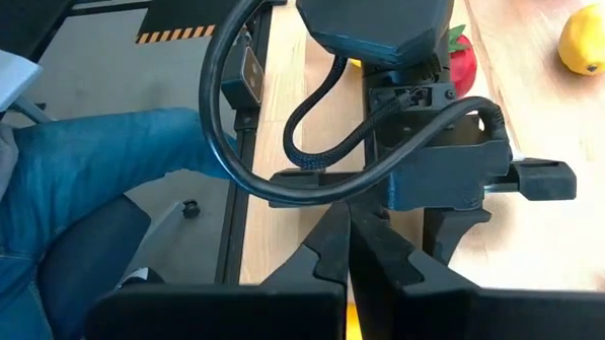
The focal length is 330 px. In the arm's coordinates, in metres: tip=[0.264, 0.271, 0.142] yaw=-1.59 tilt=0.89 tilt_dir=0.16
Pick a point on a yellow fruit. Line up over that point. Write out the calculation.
Yellow fruit: pixel (594, 41)
Going straight down, the gripper lands at: (378, 283)
Gap right in the picture ≈ 0.196 m
Gap up in the picture ≈ 0.184 m
Picture right, in the arm's axes = (cos(yaw), sin(yaw)) = (cos(-1.59), sin(-1.59)) = (-0.019, -1.000)
Picture up, in the arm's axes = (-sin(yaw), cos(yaw)) = (1.000, -0.019)
Move = gap right * picture right + gap up * picture up = 0.196 * (-0.019, -1.000) + 0.184 * (1.000, -0.019) = (0.180, -0.199) m
Goal = tip + move = (0.264, 0.271) + (0.180, -0.199) = (0.444, 0.072) m
Distance to move = sqrt(0.180^2 + (-0.199)^2) = 0.268 m
Lined up already (within 0.02 m)? 0.268 >= 0.02, so no
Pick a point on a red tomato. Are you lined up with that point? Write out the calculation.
Red tomato: pixel (463, 57)
Going straight down, the gripper lands at: (378, 283)
Gap right in the picture ≈ 0.083 m
Gap up in the picture ≈ 0.161 m
Picture right, in the arm's axes = (cos(yaw), sin(yaw)) = (cos(-1.59), sin(-1.59)) = (-0.019, -1.000)
Picture up, in the arm's axes = (-sin(yaw), cos(yaw)) = (1.000, -0.019)
Move = gap right * picture right + gap up * picture up = 0.083 * (-0.019, -1.000) + 0.161 * (1.000, -0.019) = (0.159, -0.086) m
Goal = tip + move = (0.264, 0.271) + (0.159, -0.086) = (0.423, 0.185) m
Distance to move = sqrt(0.159^2 + (-0.086)^2) = 0.181 m
Lined up (within 0.02 m)? 0.181 >= 0.02, so no
